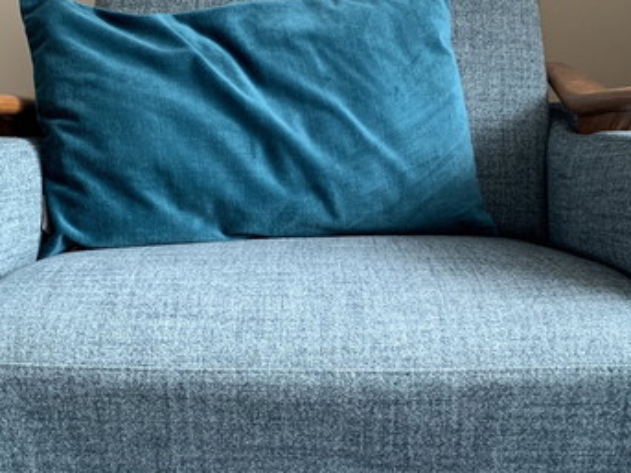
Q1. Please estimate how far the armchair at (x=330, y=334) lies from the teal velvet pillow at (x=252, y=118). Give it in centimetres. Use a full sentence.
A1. The vector from the armchair at (x=330, y=334) to the teal velvet pillow at (x=252, y=118) has a length of 35.5 centimetres.

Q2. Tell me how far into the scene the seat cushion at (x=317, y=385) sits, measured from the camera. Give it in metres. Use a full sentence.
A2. From the lens, the seat cushion at (x=317, y=385) is about 0.913 metres away.

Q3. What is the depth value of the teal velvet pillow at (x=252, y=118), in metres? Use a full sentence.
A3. The z-distance from the camera to the teal velvet pillow at (x=252, y=118) is 1.221 metres.

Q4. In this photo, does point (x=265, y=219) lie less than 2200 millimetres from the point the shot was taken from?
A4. yes

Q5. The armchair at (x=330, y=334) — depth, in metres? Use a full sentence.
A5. In camera coordinates, the armchair at (x=330, y=334) has a depth of 0.931 metres.

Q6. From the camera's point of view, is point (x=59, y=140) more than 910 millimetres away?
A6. yes

